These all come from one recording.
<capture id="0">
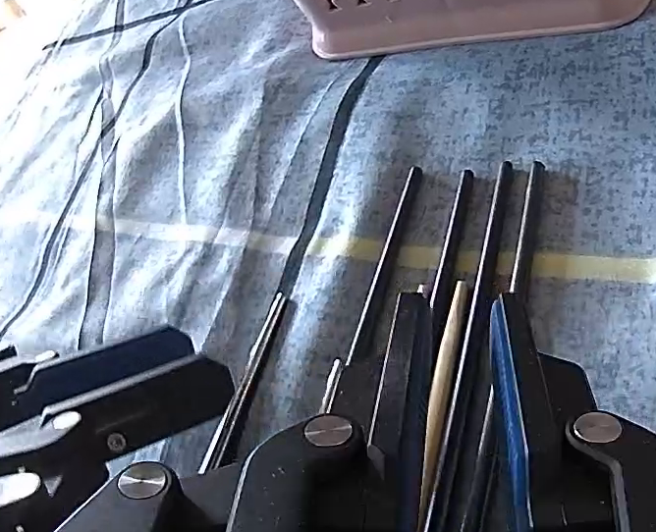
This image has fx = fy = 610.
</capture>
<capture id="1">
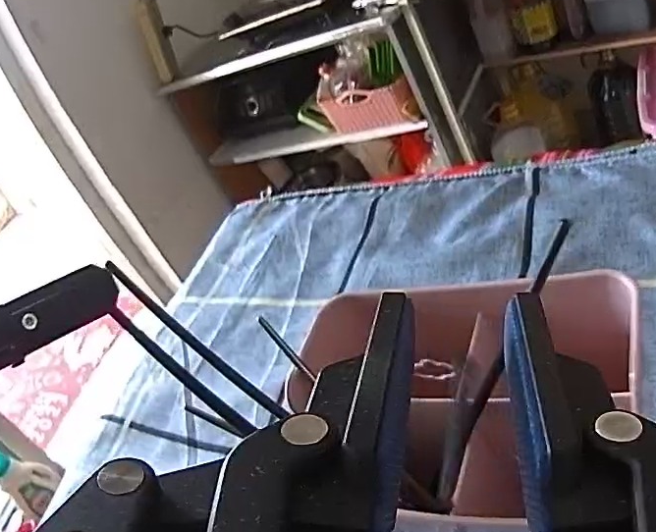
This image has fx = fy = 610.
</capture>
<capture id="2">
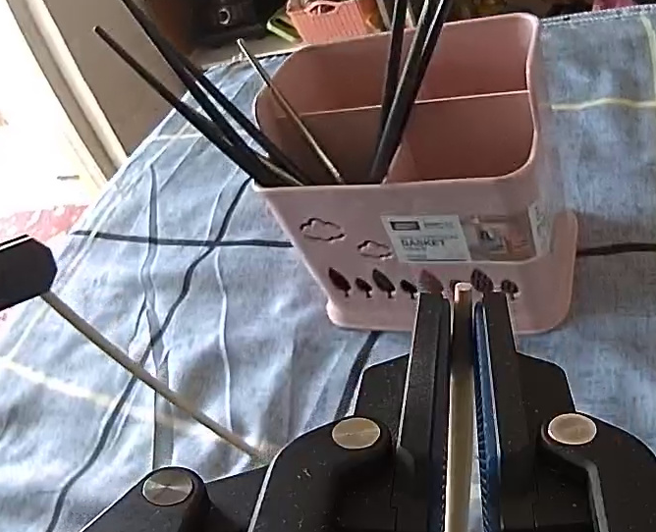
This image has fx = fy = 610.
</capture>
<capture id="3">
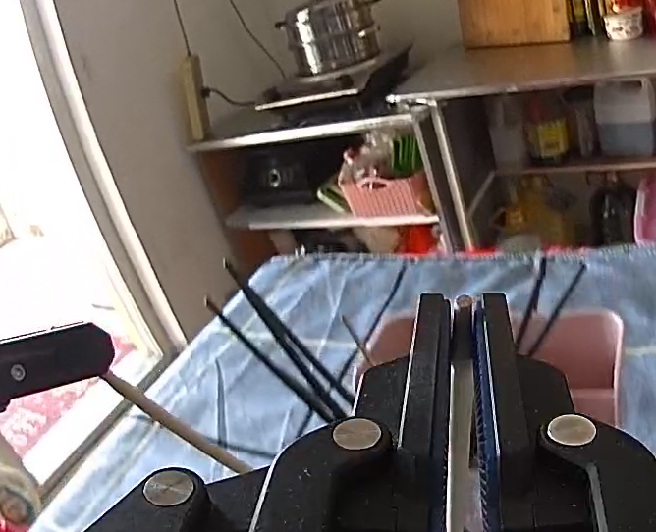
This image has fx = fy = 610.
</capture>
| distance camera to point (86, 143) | 147.8 centimeters |
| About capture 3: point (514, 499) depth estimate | 7.3 centimeters |
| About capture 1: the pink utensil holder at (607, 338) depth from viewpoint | 23.8 centimeters |
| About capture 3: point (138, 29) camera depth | 149.7 centimeters |
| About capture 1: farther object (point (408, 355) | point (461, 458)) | Point (461, 458) |
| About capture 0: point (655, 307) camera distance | 13.4 centimeters |
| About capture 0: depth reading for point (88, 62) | 38.6 centimeters |
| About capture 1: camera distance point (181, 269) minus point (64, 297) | 146.8 centimeters |
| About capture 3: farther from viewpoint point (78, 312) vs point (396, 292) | Point (78, 312) |
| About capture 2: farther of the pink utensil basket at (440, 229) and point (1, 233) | Point (1, 233) |
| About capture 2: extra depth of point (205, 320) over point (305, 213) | 10.9 centimeters |
